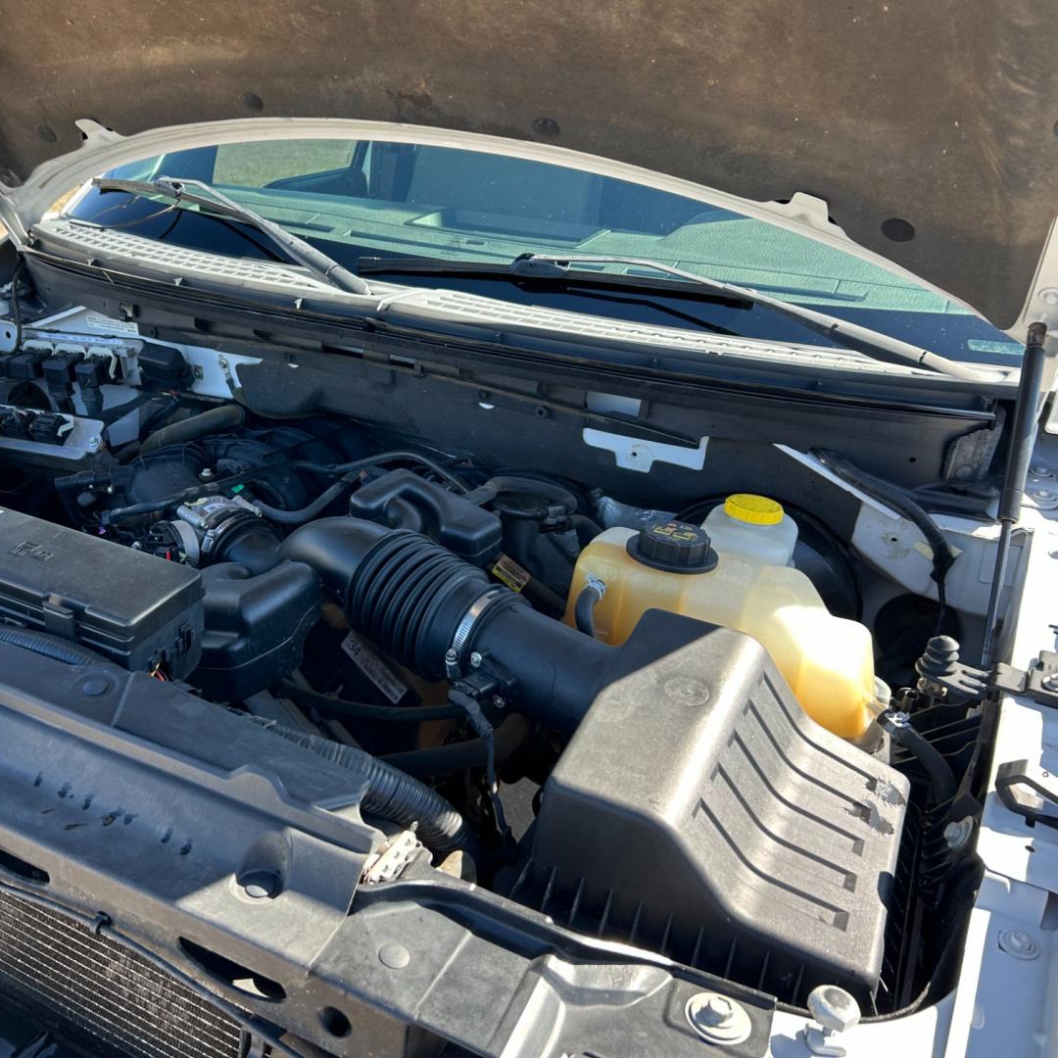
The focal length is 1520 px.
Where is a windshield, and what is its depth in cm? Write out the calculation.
Position in the image: (531, 217)
Edges: (108, 175), (1017, 345)
Apparent span = sqrt((1017 - 108)^2 + (345 - 175)^2) = 925 px
Actual span: about 121.7 cm
Distance from the camera = focal length * actual span / apparent span = 1520 * 121.7 / 925 = 200.0 cm
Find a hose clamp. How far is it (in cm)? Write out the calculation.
Position in the image: (468, 629)
Edges: (446, 677), (493, 587)
Apparent span = sqrt((493 - 446)^2 + (677 - 587)^2) = 102 px
Actual span: about 10.3 cm
Distance from the camera = focal length * actual span / apparent span = 1520 * 10.3 / 102 = 153.5 cm
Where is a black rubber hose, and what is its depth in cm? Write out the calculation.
Position in the image: (451, 614)
Edges: (292, 532), (594, 693)
Apparent span = sqrt((594 - 292)^2 + (693 - 532)^2) = 342 px
Actual span: about 35.4 cm
Distance from the camera = focal length * actual span / apparent span = 1520 * 35.4 / 342 = 157.3 cm
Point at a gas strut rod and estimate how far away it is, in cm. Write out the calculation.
Position in the image: (1016, 473)
Edges: (985, 667), (1041, 323)
Apparent span = sqrt((1041 - 985)^2 + (667 - 323)^2) = 349 px
Actual span: about 37.3 cm
Distance from the camera = focal length * actual span / apparent span = 1520 * 37.3 / 349 = 162.5 cm
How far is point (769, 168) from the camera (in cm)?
162.1
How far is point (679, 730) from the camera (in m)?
1.315
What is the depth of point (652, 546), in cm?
162.2
